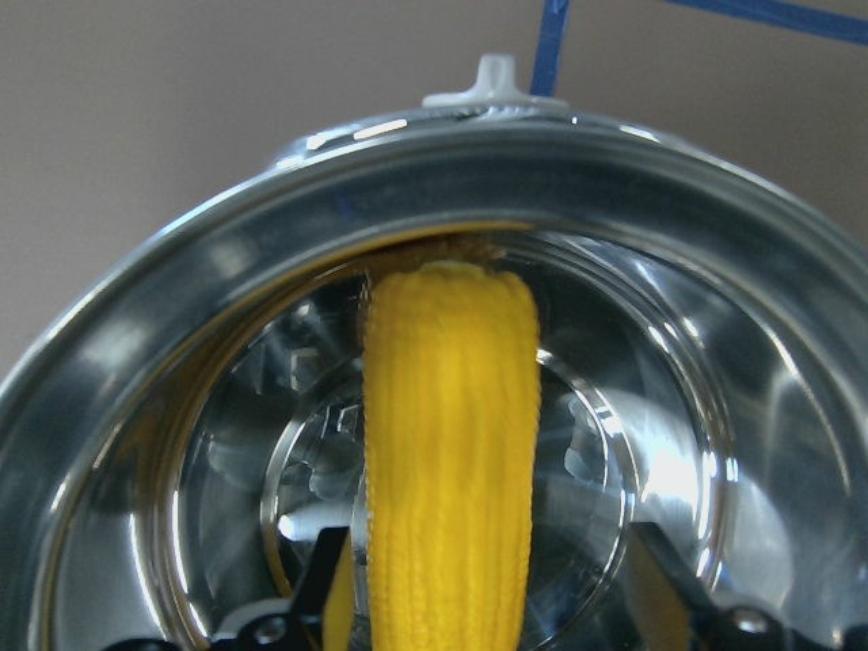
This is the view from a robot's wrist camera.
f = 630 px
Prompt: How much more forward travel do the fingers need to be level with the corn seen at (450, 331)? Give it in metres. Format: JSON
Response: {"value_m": 0.007}

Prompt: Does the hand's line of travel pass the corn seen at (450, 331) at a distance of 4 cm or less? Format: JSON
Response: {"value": false}

